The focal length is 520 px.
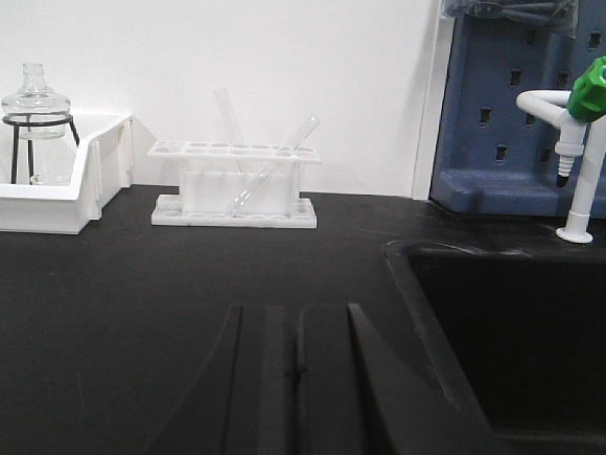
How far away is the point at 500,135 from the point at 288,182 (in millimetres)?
348

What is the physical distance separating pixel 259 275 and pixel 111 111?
0.407m

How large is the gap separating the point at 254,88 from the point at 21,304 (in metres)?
0.458

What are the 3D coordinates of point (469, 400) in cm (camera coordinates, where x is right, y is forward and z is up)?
(12.6, 40.5, -13.0)

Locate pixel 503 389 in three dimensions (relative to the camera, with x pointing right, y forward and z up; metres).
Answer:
(0.274, 0.737, -0.222)

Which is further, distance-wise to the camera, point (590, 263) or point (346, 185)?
point (346, 185)

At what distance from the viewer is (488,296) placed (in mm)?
688

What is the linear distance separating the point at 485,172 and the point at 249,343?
0.791 m

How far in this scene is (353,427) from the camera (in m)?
0.081

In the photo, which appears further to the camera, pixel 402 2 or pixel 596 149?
pixel 402 2

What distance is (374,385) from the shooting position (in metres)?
0.086

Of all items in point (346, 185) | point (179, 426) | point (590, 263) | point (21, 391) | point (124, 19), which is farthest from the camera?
point (346, 185)

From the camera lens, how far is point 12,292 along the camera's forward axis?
51.3cm

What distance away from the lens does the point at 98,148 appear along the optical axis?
65.8cm

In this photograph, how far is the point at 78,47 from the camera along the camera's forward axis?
76.0 cm

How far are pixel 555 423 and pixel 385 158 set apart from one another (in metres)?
0.452

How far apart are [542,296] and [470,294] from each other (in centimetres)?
9.2

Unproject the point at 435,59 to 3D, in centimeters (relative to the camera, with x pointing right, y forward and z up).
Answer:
(19.8, 77.8, 25.3)

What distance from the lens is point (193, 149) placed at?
0.689 m

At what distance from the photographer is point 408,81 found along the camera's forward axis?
800mm

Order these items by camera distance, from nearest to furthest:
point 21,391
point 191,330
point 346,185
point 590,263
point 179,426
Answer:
point 179,426, point 21,391, point 191,330, point 590,263, point 346,185

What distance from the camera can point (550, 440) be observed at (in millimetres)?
736
